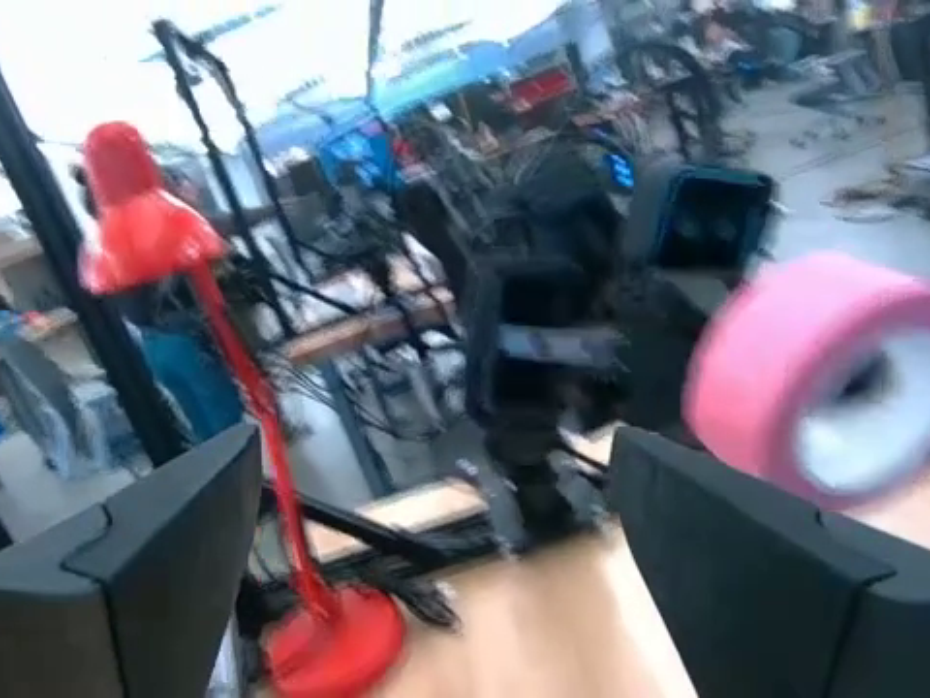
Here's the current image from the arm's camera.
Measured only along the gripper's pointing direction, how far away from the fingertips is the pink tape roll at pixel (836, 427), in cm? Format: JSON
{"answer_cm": 3.8}

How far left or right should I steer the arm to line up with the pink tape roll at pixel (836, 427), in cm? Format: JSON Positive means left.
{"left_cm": -9.9}

